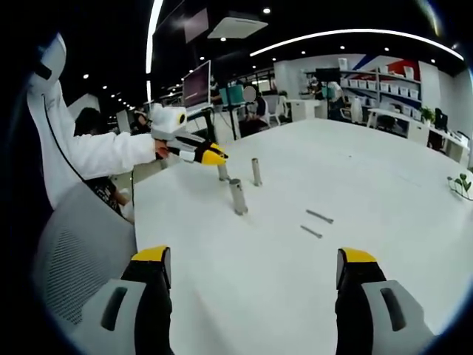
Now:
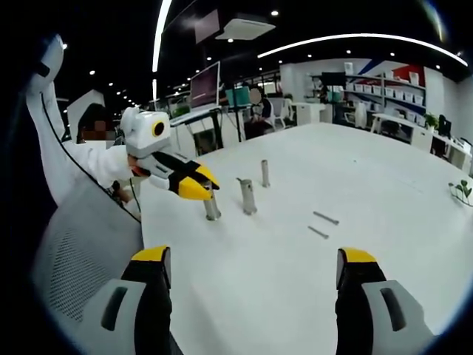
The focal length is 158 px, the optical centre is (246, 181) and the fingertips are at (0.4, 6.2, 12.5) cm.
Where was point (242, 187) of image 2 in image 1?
[232, 187]
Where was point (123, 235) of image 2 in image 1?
[117, 238]
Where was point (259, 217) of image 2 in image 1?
[250, 216]
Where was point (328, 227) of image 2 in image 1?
[322, 226]
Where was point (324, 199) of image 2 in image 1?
[317, 196]
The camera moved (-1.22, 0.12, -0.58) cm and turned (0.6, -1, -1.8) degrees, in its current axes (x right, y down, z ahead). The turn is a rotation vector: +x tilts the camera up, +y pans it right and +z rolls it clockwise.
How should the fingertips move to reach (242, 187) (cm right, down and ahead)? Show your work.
Match in image 1: (232, 187)
Lens distortion: small
Corrected for the turn = (232, 187) rotated by (-0.6, 1, 1.8) degrees = (235, 188)
Parallax in x = 235 - 242 = -7 px, too small to triangulate
Estimated depth ~ 26.0 cm
Right of the camera = (x - centre x) * depth / focal length = (242 - 246) * 26.0 / 158 = -0.7 cm
Down from the camera = (y - centre y) * depth / focal length = (187 - 181) * 26.0 / 158 = 1.0 cm
Offset = (right, down, depth) - fingertips = (-0.7, 1.0, 26.0) - (0.4, 6.2, 12.5) = (-1.1, -5.2, 13.5) cm
Between the fingers? no
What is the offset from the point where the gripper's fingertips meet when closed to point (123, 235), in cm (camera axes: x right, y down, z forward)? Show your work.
Match in image 1: (117, 238)
Lens distortion: too large to triangulate
Estimated depth ~ 21.9 cm
Right of the camera ~ -23.4 cm
Down from the camera ~ 10.3 cm
Offset = (right, down, depth) - fingertips = (-23.4, 10.3, 21.9) - (0.4, 6.2, 12.5) = (-23.8, 4.1, 9.4) cm
Between the fingers? no
